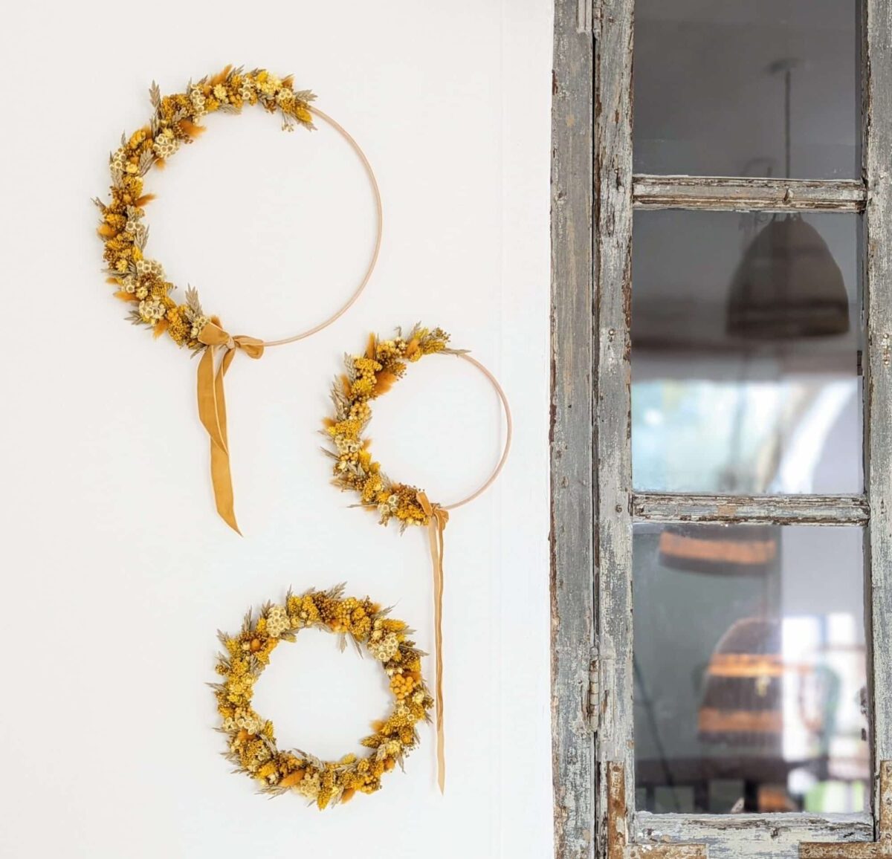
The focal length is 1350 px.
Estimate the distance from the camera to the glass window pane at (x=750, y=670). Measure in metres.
1.69 m

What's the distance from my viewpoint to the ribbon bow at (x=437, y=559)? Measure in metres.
1.61 m

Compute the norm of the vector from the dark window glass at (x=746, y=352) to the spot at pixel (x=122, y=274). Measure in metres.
0.78 m

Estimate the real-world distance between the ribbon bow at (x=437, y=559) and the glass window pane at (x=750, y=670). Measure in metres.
0.43 m

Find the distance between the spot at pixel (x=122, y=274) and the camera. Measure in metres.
1.61 m

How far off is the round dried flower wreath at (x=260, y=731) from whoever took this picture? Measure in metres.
1.59 m

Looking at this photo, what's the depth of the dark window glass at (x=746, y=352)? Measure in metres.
1.70 m

